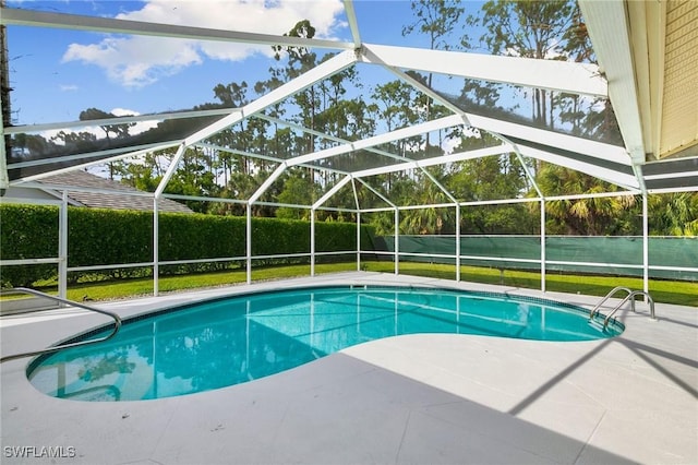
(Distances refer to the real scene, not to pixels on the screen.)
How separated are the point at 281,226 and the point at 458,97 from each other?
11.2 meters

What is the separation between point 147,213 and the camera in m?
11.4

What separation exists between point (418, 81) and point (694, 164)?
4.12m

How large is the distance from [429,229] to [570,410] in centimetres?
1180

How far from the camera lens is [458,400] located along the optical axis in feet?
10.2

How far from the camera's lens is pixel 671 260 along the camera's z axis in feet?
26.1

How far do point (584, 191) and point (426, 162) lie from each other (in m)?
6.57

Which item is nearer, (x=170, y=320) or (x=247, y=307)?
(x=170, y=320)

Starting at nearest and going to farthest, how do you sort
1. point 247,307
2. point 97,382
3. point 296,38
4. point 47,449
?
1. point 47,449
2. point 296,38
3. point 97,382
4. point 247,307

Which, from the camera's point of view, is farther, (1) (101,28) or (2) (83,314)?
(2) (83,314)

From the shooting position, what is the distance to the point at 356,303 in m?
9.35

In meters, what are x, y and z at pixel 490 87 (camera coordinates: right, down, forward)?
(1.80, -1.84, 4.30)

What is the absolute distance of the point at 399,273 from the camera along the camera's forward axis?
531 inches

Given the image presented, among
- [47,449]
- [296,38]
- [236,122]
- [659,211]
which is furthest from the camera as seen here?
[659,211]

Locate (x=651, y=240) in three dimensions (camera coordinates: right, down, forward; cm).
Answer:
(749, 20, 835)

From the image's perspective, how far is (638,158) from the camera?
4152mm

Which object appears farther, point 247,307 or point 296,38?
point 247,307

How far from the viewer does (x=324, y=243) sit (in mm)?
15711

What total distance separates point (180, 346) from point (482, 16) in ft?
21.5

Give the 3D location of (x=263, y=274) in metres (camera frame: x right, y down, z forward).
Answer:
(-3.23, 1.58, 12.72)

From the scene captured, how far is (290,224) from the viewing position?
50.1ft

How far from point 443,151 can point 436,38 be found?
4.35 meters

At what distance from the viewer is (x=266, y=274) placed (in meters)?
12.8
